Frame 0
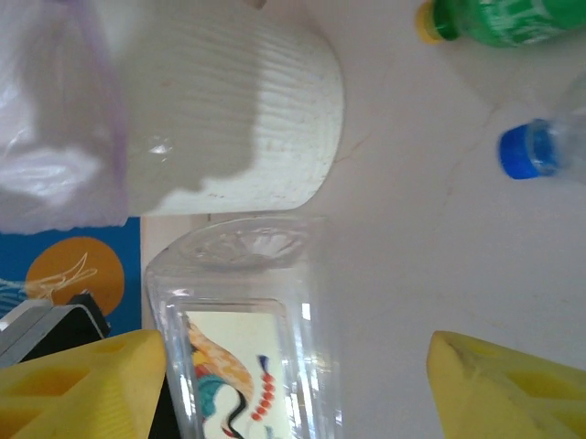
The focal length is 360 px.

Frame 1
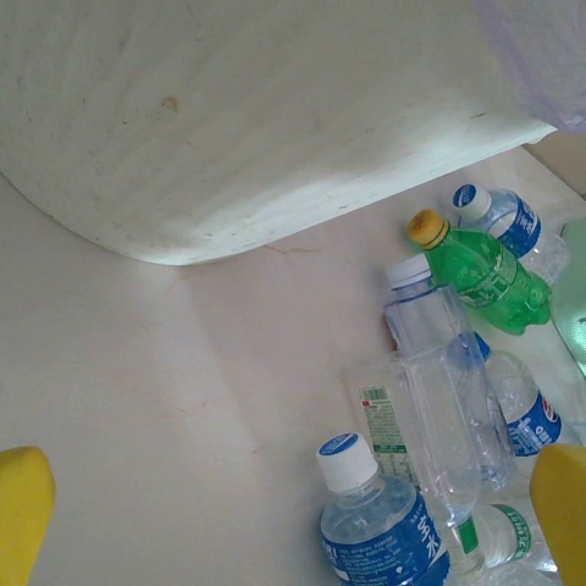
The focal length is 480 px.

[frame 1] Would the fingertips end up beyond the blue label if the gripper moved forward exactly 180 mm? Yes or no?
no
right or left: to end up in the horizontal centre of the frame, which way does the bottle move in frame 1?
left
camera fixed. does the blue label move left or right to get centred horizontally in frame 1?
left
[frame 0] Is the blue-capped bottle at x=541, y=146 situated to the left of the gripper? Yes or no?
no
